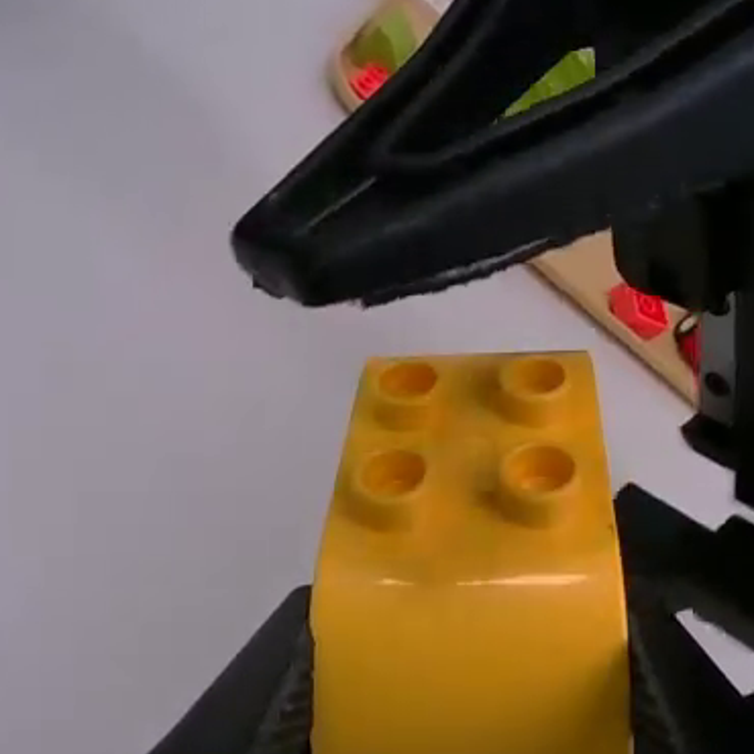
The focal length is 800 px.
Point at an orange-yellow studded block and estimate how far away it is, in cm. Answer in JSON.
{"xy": [471, 618], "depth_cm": 7.9}
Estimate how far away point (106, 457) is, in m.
0.294
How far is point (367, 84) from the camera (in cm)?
47.4
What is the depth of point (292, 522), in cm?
32.8
